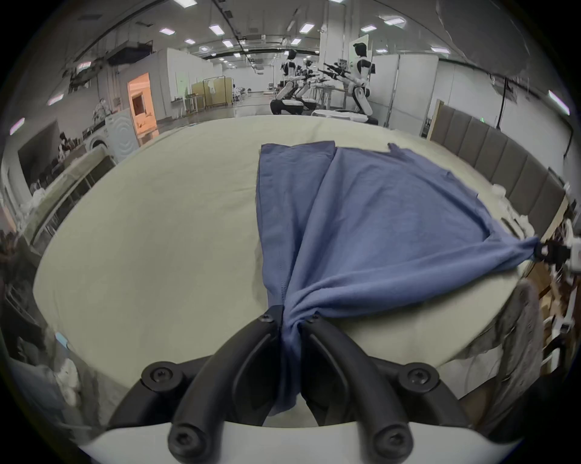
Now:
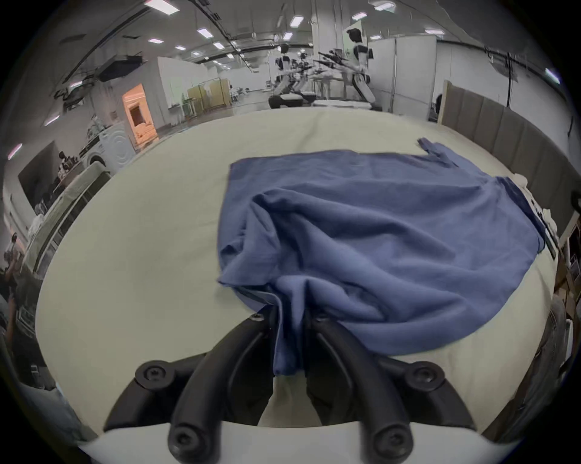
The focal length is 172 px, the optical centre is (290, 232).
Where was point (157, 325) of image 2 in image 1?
[205, 241]
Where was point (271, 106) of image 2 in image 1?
[273, 110]
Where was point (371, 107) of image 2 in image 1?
[367, 120]
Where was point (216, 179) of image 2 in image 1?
[241, 163]
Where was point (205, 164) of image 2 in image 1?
[228, 153]
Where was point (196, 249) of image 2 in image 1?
[234, 200]
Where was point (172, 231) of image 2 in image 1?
[212, 191]
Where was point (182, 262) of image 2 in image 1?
[224, 207]
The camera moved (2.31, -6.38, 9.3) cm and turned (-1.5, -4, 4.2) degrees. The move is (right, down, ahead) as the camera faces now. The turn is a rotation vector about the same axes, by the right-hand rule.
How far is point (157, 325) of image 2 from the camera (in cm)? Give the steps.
Same point in image 1: (205, 241)
Lens distortion: too large to triangulate
Estimated depth ≈ 9.8 cm
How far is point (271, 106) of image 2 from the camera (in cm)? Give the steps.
Same point in image 1: (273, 110)
Lens distortion: too large to triangulate
Estimated depth ≈ 285.2 cm
